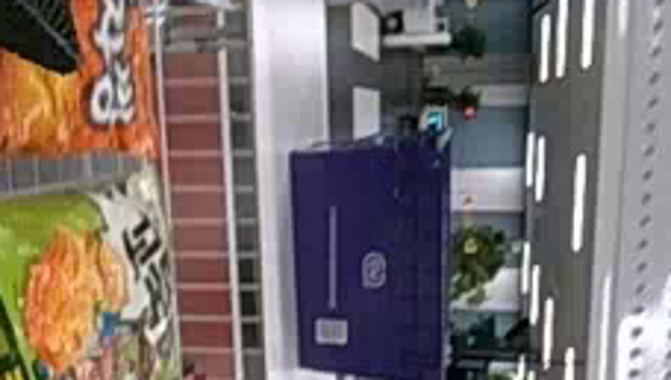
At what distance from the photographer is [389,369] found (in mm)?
1351

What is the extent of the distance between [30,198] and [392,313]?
1064 millimetres

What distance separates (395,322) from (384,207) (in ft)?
0.809

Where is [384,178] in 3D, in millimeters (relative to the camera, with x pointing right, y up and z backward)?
(98, 22, -1299)

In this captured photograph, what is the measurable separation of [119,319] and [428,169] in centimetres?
95.5

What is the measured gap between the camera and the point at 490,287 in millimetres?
8537

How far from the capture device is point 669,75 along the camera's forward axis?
0.426 metres

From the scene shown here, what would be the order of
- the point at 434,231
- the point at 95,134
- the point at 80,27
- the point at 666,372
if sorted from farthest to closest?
the point at 434,231 → the point at 666,372 → the point at 95,134 → the point at 80,27

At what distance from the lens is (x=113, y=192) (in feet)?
1.340

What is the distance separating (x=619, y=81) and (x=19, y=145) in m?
0.368

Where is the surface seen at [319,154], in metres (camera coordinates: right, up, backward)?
(-0.034, 0.071, -1.333)

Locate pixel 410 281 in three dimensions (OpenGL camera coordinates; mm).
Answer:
(155, -191, -1312)

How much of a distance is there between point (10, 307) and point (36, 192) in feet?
0.335

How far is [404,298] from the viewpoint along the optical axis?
4.334 ft

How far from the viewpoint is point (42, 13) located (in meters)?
0.163

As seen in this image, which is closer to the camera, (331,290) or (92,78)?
(92,78)

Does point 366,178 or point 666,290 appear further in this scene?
point 366,178

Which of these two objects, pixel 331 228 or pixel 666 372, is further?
pixel 331 228

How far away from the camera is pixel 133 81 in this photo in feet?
1.291

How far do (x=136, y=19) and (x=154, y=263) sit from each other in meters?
0.155

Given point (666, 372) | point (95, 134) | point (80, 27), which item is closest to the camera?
point (80, 27)

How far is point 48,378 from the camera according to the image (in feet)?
1.019

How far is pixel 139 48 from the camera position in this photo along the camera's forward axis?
0.400 metres
